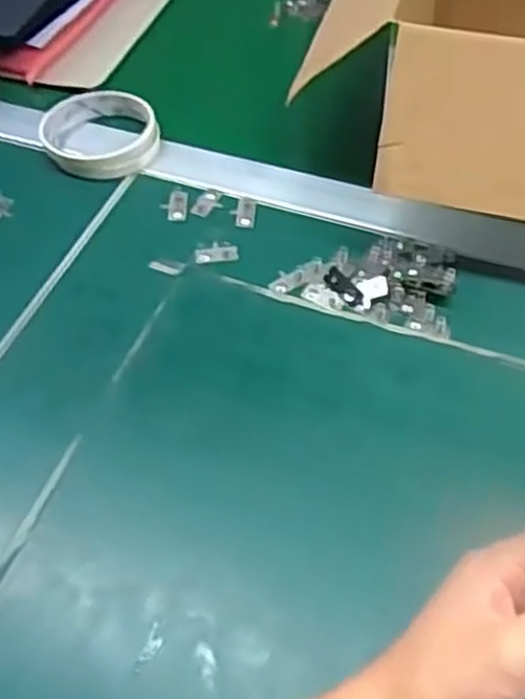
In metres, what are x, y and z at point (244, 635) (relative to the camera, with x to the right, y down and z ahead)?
(-0.008, 0.138, 0.406)

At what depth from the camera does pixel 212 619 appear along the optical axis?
0.412 m

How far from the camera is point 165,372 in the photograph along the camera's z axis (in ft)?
1.648

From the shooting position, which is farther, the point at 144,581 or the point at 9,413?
the point at 9,413

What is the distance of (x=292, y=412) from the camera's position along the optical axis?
1.519ft

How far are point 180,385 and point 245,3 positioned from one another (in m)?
0.431

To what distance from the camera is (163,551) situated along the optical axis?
431mm

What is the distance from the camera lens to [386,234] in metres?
0.565

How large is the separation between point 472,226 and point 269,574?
0.931 ft

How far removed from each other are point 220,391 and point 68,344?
0.107 metres

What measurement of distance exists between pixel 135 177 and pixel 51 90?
150 millimetres

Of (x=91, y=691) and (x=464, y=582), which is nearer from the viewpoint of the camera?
(x=464, y=582)

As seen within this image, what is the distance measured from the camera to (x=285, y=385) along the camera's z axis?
1.573 feet

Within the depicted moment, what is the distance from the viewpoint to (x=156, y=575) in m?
0.425

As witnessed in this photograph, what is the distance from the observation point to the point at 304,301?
0.533 meters

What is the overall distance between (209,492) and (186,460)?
0.023 metres

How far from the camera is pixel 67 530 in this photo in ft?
1.462

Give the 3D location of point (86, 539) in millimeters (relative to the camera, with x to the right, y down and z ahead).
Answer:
(-92, 99, 441)

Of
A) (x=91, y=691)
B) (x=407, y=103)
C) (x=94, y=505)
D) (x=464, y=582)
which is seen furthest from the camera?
(x=407, y=103)

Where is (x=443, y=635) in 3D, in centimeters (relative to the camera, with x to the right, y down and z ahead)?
(7.2, 11.4, 33.2)

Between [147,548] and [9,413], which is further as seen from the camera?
[9,413]

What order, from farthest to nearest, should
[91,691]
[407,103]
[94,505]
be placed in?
[407,103] → [94,505] → [91,691]

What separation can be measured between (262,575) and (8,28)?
49.5 cm
